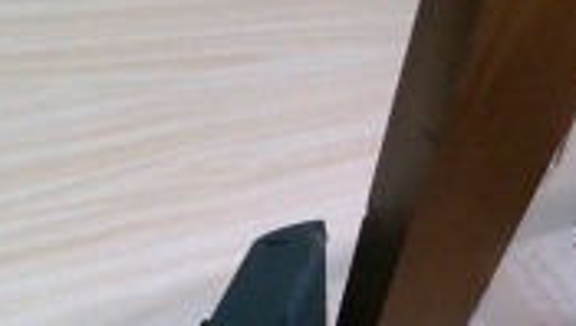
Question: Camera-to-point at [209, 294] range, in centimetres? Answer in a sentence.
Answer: The camera is 22.5 cm from the point at [209, 294].

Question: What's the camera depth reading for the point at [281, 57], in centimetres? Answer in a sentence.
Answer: It's roughly 32.6 cm from the lens.

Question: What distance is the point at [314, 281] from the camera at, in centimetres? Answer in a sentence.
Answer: It's about 9.2 cm away.

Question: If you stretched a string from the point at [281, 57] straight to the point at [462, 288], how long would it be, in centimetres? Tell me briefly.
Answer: ~24.8 cm

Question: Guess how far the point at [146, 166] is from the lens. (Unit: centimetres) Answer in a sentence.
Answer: I'd say 26.6 cm.

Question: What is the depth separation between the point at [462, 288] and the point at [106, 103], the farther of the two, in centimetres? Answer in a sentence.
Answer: My estimate is 20.3 cm.

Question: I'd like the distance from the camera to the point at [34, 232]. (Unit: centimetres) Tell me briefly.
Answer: Roughly 23.9 cm.

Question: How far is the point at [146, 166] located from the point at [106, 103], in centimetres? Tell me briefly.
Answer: 3.8 cm or so.

